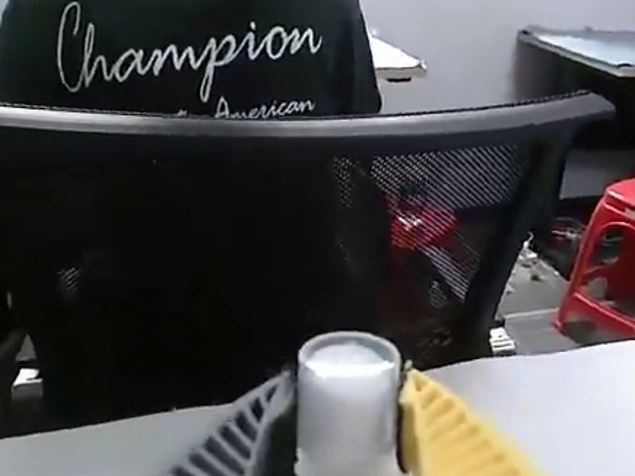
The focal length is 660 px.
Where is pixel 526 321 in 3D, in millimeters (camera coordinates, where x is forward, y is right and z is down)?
(1745, 563, 226)

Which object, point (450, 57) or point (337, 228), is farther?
point (450, 57)

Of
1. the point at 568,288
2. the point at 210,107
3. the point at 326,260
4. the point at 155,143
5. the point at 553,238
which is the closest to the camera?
the point at 155,143

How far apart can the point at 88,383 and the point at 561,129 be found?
0.43 meters

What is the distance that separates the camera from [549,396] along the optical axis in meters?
0.45

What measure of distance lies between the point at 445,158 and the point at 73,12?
46.7 cm

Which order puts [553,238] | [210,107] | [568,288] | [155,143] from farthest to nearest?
[553,238] → [568,288] → [210,107] → [155,143]

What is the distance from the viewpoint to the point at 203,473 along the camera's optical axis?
95 millimetres

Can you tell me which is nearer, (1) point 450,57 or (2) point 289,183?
(2) point 289,183

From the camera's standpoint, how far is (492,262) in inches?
22.18

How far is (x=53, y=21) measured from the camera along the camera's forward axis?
724 mm

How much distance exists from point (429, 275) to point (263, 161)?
7.47 inches

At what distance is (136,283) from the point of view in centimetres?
51.0

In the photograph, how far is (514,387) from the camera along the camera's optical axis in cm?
45.8

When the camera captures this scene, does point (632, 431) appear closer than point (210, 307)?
Yes

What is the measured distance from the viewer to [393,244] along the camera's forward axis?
0.51m

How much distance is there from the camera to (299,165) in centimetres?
44.7

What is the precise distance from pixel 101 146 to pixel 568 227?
205.1cm

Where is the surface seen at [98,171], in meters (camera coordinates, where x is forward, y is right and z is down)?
(0.437, -0.142, -0.043)

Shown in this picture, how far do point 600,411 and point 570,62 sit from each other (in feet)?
6.05

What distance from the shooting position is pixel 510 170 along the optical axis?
49.4 centimetres

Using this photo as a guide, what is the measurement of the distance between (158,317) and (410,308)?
0.686 ft

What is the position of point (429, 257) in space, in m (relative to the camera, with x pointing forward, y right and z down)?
(0.535, 0.092, 0.016)
